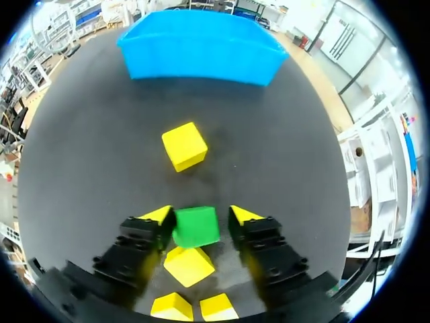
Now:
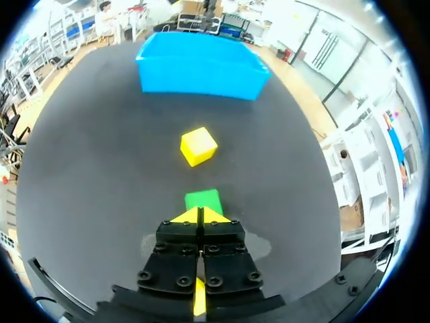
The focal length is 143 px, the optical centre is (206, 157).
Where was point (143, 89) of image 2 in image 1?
[131, 75]
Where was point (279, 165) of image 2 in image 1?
[291, 170]
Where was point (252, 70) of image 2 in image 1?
[263, 48]
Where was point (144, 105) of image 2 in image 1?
[132, 93]
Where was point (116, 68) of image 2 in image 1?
[111, 54]
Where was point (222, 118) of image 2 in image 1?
[223, 107]
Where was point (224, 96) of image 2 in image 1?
[229, 80]
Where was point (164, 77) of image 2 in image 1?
[154, 60]
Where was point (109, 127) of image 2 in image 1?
[94, 121]
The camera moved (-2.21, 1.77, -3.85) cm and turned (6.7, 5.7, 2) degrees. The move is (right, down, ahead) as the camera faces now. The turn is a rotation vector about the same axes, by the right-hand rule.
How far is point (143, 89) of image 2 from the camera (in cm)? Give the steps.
In image 1: (131, 75)
Lens distortion: too large to triangulate
Estimated depth ~ 20.3 cm
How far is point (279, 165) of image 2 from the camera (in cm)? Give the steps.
In image 1: (291, 170)
Lens distortion: too large to triangulate
Estimated depth ~ 19.4 cm
